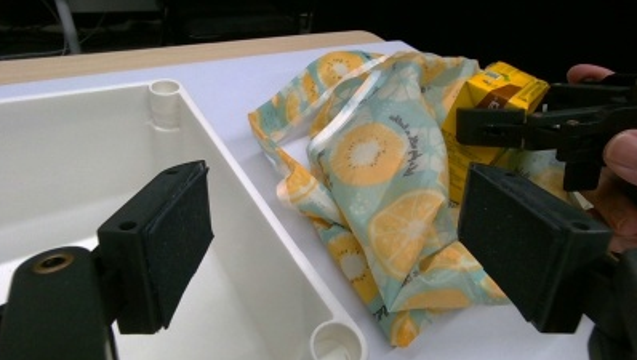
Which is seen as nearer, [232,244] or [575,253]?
[575,253]

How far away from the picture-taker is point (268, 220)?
14.4 cm

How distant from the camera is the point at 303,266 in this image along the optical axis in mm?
130

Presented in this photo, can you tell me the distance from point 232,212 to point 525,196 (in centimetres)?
13.0

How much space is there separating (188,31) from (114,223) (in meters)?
1.115

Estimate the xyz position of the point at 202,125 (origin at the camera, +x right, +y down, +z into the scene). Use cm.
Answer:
(-6.2, -2.9, 18.4)

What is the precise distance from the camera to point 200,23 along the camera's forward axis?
3.413 ft

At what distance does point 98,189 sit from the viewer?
0.731 feet

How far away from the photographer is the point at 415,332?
0.189m

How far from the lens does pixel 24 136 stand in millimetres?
182

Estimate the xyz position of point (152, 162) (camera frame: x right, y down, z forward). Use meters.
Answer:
(-0.112, -0.012, 0.232)

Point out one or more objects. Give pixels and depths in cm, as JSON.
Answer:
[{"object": "cloth", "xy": [375, 175], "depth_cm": 20.3}, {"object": "white tray", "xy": [239, 207], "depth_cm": 16.6}, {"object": "carton", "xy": [493, 87], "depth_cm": 21.9}]

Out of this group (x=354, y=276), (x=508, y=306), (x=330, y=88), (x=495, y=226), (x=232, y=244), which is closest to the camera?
(x=495, y=226)

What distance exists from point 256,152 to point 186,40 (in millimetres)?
906

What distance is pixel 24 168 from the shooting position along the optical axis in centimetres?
19.1

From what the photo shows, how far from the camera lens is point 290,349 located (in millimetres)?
155

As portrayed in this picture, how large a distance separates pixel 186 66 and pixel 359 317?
13.05 inches

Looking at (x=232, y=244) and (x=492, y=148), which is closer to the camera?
(x=232, y=244)
